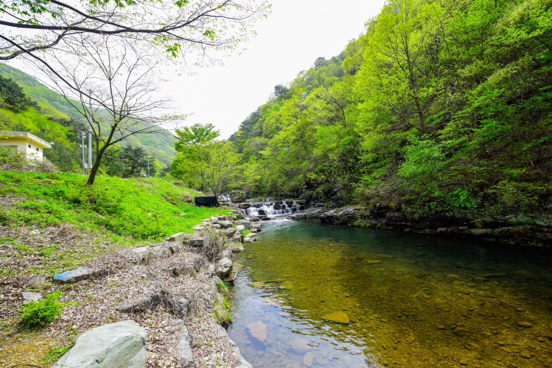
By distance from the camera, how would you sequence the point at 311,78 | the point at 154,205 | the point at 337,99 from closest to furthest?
1. the point at 154,205
2. the point at 337,99
3. the point at 311,78

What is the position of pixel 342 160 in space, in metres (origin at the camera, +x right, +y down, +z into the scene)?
(5.45, -1.96, 17.19)

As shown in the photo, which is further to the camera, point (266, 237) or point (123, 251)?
point (266, 237)

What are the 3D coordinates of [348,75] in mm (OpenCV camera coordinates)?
(7611, -11430, 21875)

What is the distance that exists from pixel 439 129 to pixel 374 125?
10.1 feet

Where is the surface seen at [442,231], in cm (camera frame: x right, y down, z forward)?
(704, 200, 879)

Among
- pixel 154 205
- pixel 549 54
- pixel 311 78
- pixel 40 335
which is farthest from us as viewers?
pixel 311 78

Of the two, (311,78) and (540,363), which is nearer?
(540,363)

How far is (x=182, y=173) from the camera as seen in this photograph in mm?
26125

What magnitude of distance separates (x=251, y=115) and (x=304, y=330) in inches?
1916

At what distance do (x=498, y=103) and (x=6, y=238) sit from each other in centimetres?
1305

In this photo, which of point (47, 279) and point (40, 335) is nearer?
point (40, 335)

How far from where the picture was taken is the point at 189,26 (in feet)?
14.5

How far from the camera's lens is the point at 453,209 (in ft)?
28.6

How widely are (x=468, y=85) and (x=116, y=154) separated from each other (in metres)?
40.3

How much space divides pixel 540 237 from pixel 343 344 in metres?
8.19

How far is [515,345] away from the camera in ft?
9.57

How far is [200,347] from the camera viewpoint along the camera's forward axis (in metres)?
2.34

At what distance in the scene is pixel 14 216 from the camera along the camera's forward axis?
15.0 feet

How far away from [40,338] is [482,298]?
6722 millimetres

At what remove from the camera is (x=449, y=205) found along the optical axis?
8703mm

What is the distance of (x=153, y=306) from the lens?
2.79 m

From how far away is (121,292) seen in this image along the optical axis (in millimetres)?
2906
